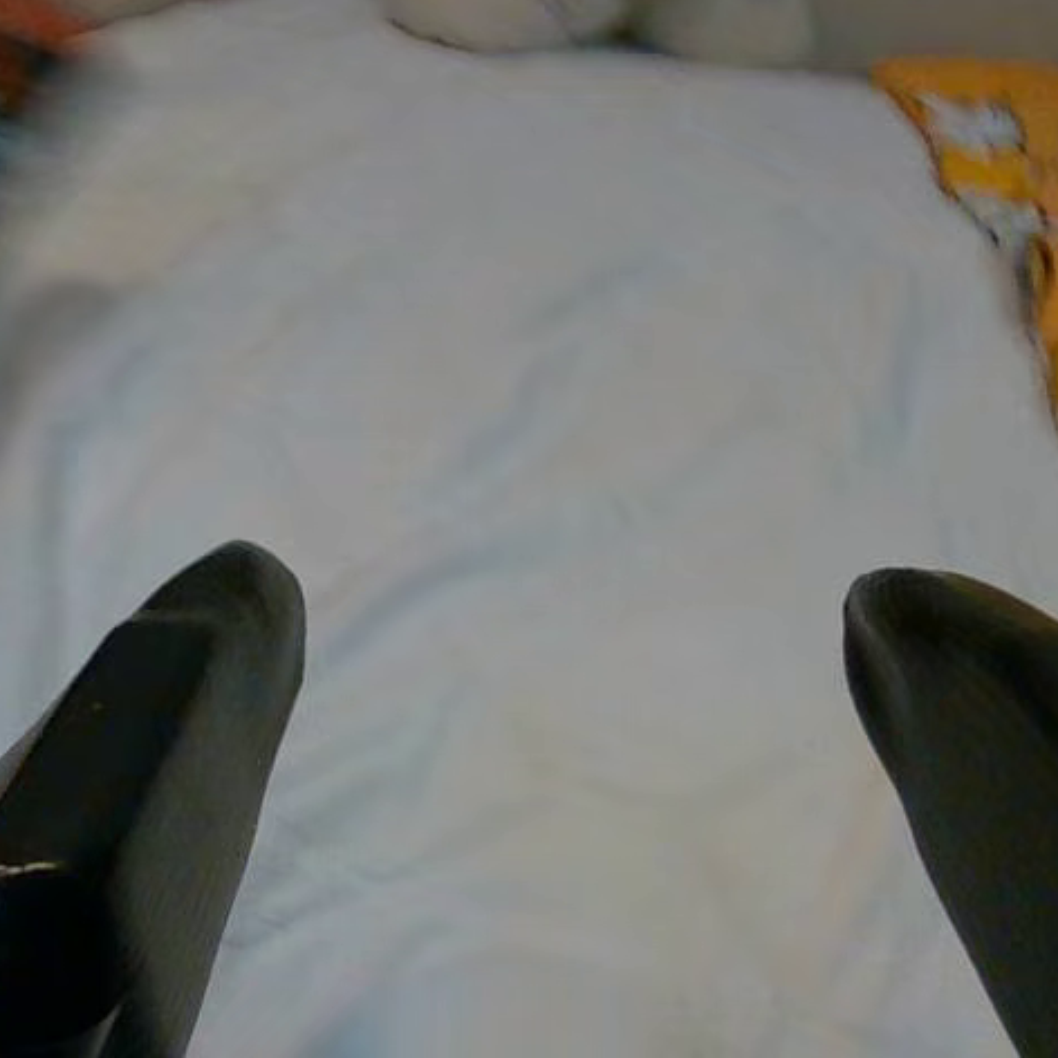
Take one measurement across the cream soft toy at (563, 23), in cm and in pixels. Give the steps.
True size: about 44.4 cm
Endpoints: (397, 23), (810, 23)
Size in pixels = 810 - 397 = 413 px
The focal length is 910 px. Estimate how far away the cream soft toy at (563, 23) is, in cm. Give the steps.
Distance from the camera = focal length * true size / size in pixels = 910 * 44.4 / 413 = 97.8 cm
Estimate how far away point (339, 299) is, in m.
0.443
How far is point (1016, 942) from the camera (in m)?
0.073
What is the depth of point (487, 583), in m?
0.295
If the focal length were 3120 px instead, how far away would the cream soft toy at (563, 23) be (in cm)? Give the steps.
Distance from the camera = focal length * true size / size in pixels = 3120 * 44.4 / 413 = 335.4 cm
